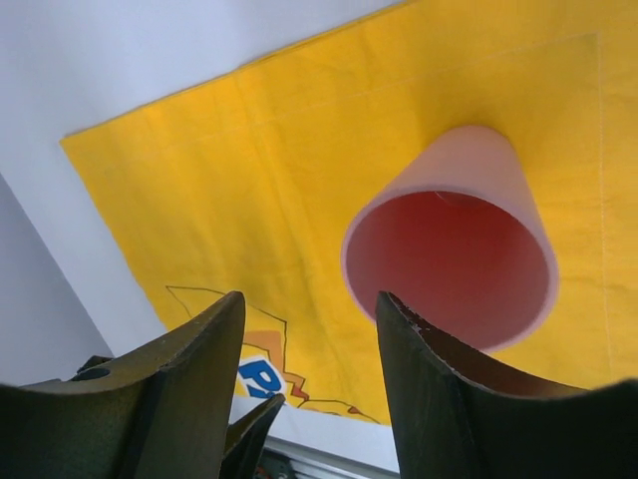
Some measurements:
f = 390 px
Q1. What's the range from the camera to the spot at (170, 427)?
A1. Roughly 73 millimeters

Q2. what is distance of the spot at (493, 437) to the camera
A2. Roughly 54 millimeters

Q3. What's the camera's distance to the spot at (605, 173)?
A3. Roughly 227 millimeters

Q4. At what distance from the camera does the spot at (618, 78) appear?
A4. Roughly 204 millimeters

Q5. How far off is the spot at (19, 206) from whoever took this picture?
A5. Roughly 620 millimeters

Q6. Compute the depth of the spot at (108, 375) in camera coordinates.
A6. Roughly 72 millimeters

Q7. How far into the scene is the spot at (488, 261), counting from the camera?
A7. Roughly 205 millimeters

